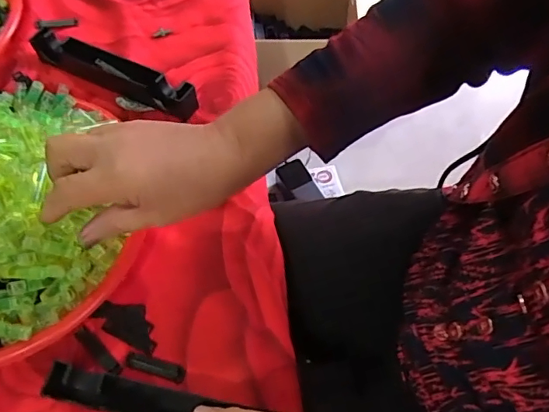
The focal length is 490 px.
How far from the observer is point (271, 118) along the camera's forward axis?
0.350 meters

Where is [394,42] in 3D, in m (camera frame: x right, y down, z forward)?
(0.085, -0.115, 0.345)

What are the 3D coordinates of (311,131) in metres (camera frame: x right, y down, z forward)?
(0.028, -0.055, 0.364)

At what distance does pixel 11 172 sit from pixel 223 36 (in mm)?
270

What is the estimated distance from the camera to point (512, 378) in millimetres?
297

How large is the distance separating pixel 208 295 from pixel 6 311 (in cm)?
14.7

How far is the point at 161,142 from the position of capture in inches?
12.97

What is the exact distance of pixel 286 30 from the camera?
1288 millimetres

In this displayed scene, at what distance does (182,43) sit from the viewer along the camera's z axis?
21.17 inches

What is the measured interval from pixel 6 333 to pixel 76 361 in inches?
2.09

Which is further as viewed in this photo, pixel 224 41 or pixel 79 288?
pixel 224 41

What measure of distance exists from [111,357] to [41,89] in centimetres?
25.5

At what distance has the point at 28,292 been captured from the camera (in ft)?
1.179

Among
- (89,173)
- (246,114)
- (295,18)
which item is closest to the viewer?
(89,173)

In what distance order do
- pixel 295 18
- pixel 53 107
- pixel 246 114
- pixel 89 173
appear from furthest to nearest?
pixel 295 18, pixel 53 107, pixel 246 114, pixel 89 173

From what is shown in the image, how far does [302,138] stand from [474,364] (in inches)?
7.64

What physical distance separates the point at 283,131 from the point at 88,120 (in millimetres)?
193

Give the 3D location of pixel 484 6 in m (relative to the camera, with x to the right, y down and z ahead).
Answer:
(0.134, -0.127, 0.313)

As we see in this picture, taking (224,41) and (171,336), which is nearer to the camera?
(171,336)

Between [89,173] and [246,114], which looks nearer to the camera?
[89,173]

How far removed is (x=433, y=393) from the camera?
0.363 m

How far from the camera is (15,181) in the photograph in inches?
14.87

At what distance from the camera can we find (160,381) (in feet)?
1.177
